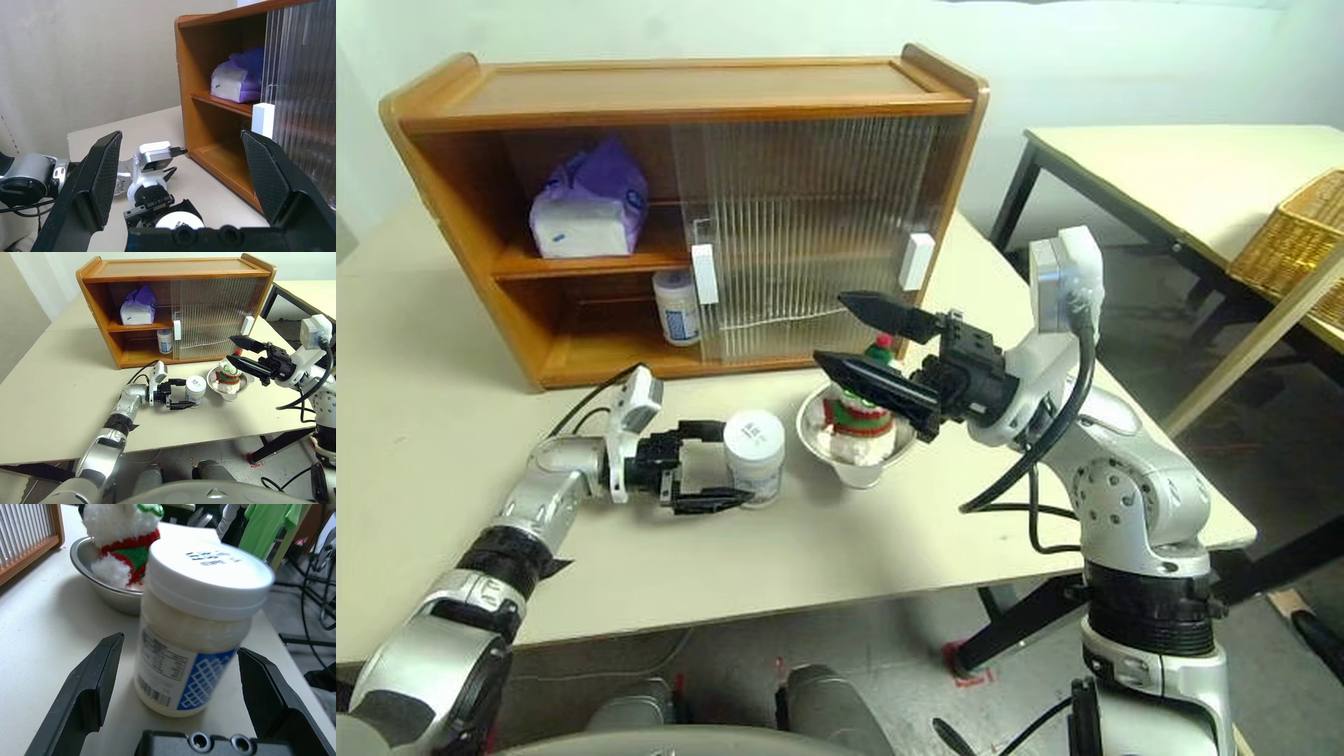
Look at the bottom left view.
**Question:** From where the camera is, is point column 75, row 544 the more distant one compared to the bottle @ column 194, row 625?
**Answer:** Yes.

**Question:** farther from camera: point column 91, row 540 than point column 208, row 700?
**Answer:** Yes.

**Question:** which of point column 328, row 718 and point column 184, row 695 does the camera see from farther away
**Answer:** Point column 328, row 718 is the farther one.

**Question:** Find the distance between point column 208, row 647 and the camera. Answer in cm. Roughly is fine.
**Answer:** It's roughly 10 centimeters from the lens.

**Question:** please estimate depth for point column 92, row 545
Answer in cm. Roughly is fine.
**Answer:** I'd say 24 centimeters.

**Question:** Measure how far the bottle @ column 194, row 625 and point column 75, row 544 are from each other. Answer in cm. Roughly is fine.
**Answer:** Roughly 19 centimeters.

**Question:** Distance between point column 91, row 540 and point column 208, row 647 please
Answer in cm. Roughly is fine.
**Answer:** Close to 21 centimeters.

